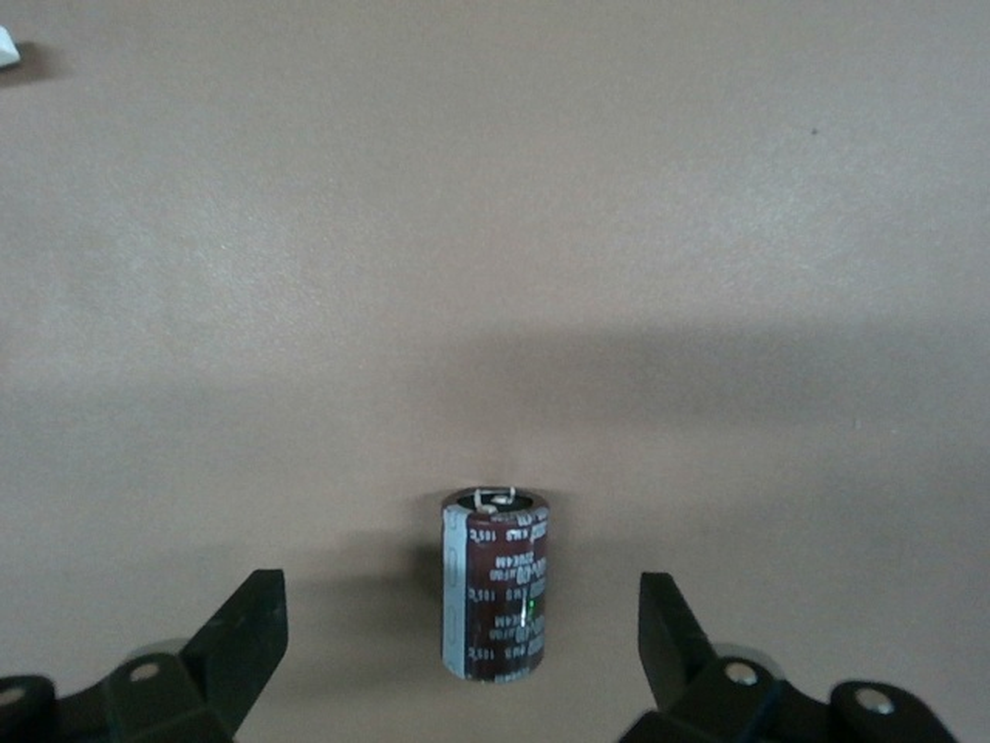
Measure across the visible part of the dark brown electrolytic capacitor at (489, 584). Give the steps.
Actual size ≈ 2.8 cm
Endpoints: (441, 584), (545, 584)
Size in the image = 545 - 441 = 104 px
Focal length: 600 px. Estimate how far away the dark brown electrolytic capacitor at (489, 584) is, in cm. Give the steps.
Depth = focal length * actual size / size in the image = 600 * 2.8 / 104 = 16.2 cm
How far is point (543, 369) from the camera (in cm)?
18.1
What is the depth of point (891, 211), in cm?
18.1
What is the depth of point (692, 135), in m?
0.176
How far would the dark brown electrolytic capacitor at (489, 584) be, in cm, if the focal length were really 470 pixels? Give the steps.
Depth = focal length * actual size / size in the image = 470 * 2.8 / 104 = 12.7 cm
